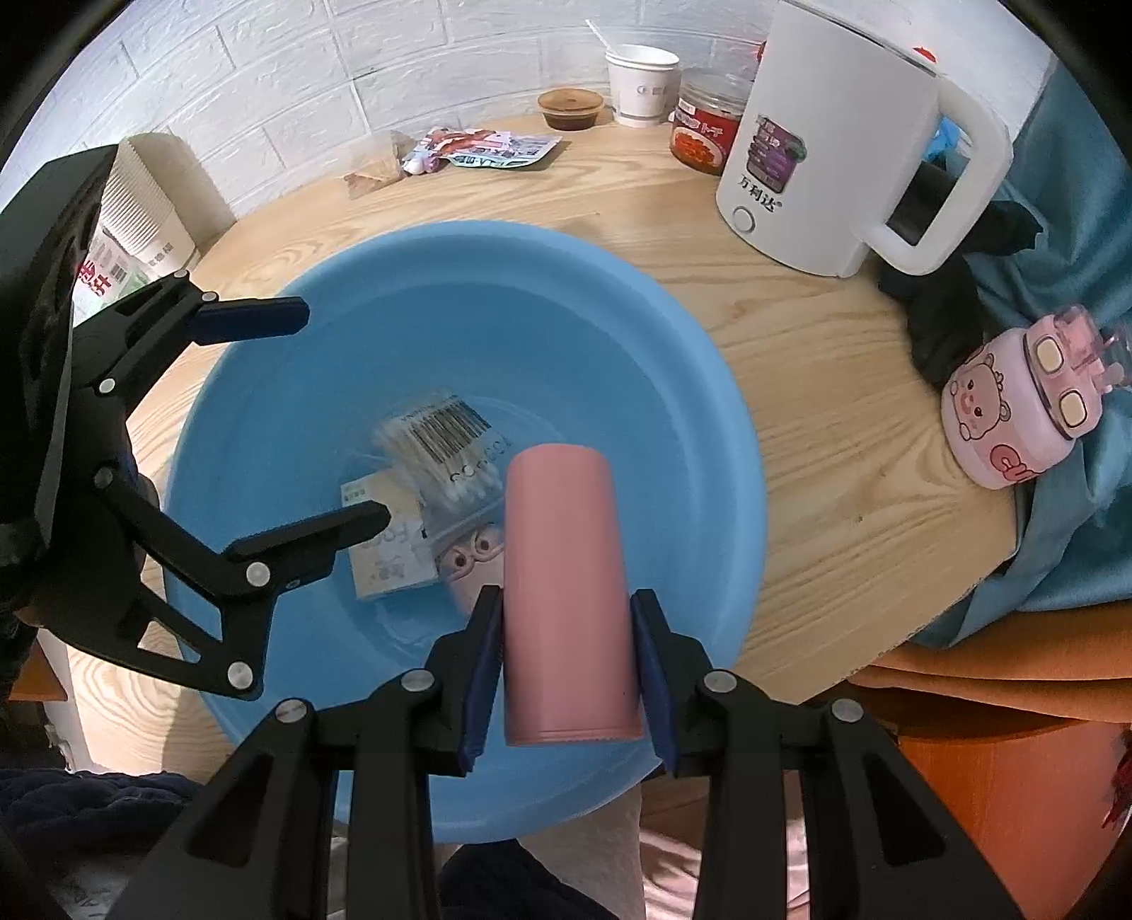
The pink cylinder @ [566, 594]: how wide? 31 millimetres
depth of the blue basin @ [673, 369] 155 millimetres
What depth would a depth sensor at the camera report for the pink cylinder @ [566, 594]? 100 millimetres
